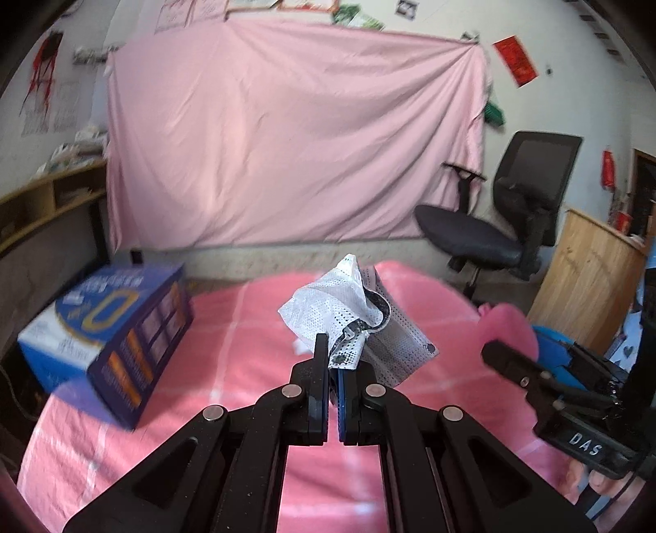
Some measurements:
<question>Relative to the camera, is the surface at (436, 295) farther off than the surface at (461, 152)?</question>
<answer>no</answer>
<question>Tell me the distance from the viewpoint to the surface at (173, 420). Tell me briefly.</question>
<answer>Its depth is about 14.7 cm.</answer>
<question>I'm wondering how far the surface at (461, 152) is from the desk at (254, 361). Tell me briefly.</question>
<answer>That's roughly 127.9 cm.</answer>
